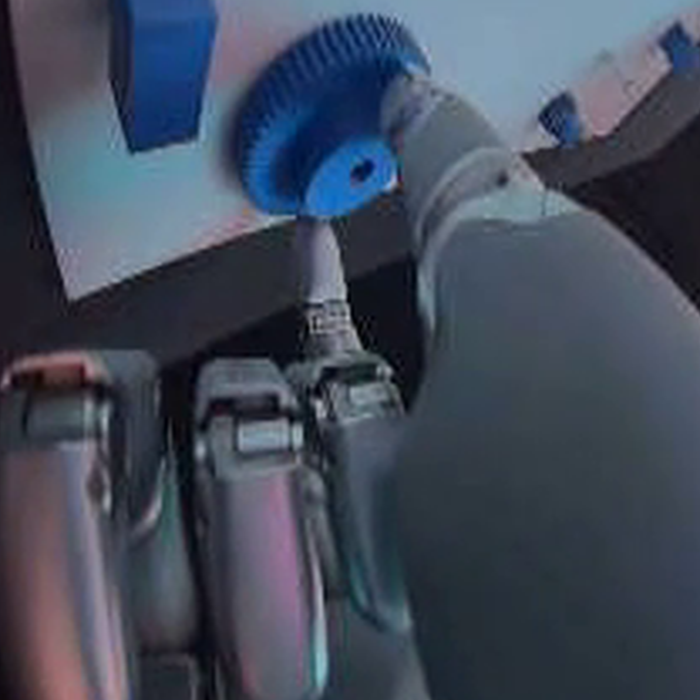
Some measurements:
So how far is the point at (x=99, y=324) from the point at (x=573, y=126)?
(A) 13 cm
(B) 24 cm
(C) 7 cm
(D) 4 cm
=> (B)
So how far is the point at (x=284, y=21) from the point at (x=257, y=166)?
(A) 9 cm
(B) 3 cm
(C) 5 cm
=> (B)
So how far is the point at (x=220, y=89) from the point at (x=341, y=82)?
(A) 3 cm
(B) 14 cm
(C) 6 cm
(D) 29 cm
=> (A)
